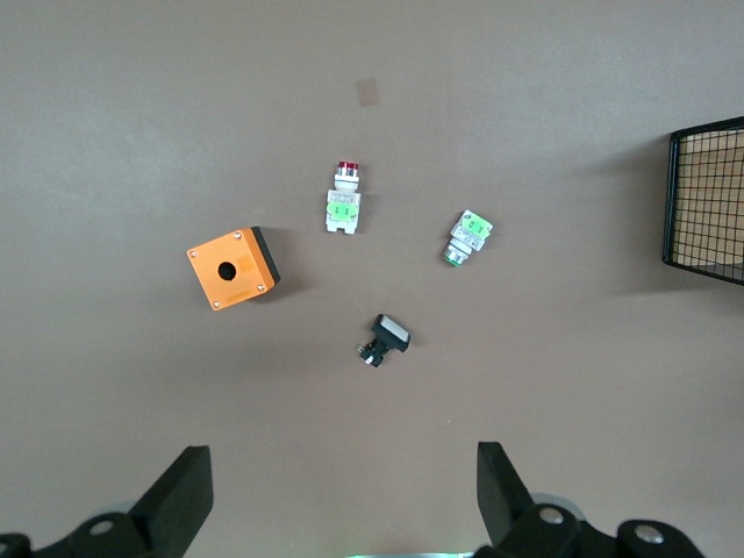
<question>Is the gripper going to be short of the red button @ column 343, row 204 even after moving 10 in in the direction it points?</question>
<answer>Yes.</answer>
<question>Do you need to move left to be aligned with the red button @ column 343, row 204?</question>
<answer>Yes.</answer>
